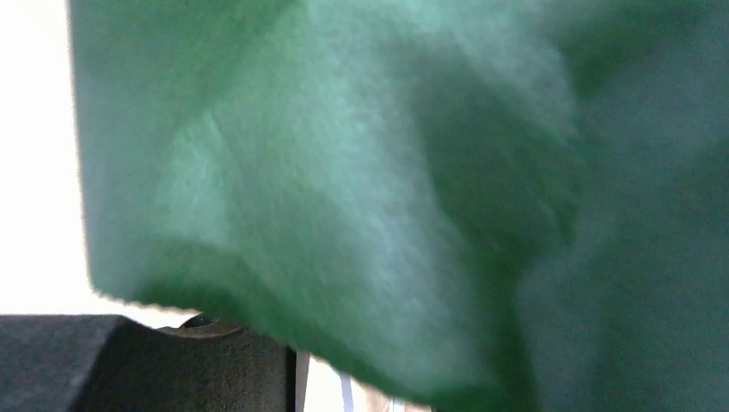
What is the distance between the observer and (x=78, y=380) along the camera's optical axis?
0.103ft

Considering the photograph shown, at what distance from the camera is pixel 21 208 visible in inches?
9.19

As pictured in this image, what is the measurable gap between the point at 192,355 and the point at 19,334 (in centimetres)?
1.8

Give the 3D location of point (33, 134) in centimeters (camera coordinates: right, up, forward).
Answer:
(-20.2, 4.6, 21.9)

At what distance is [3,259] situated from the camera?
9.81 inches

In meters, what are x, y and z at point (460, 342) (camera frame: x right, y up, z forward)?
(0.016, -0.023, 0.066)

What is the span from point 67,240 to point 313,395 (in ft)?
0.586

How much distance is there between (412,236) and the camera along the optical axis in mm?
67

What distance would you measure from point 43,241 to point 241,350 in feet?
0.839

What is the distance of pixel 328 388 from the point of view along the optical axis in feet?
0.583

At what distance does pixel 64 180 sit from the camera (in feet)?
0.709

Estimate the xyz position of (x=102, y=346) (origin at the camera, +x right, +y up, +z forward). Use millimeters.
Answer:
(-24, -12, 33)

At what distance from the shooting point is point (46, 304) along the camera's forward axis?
24.2 centimetres

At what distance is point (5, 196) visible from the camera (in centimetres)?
23.7

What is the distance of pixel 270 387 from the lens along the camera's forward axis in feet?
0.244
